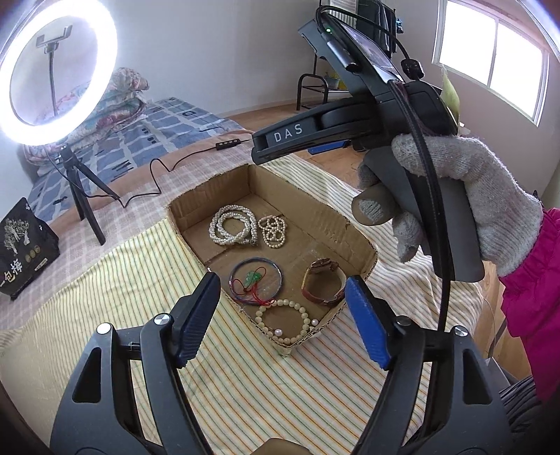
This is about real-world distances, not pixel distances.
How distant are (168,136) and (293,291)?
0.696 meters

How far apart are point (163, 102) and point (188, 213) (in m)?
1.255

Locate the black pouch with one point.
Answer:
[25,252]

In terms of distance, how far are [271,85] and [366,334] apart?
2.093 m

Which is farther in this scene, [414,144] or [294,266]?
[294,266]

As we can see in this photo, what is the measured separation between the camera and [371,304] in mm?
84

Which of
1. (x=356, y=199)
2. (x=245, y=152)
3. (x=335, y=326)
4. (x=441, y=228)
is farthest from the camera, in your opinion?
(x=245, y=152)

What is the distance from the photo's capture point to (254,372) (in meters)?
0.191

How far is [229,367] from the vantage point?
0.634 ft

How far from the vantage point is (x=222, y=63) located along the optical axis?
1.301m

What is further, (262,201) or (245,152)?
(245,152)

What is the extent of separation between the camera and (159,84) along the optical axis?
1107 millimetres

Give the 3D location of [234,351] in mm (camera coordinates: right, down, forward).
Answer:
(-52, 147, 207)

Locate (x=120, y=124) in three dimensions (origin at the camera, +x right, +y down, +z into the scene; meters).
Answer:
(-0.791, -0.477, 0.763)

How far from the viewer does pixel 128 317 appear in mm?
215

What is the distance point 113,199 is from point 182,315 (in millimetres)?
465

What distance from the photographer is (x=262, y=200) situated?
37.5cm

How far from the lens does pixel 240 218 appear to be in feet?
1.093
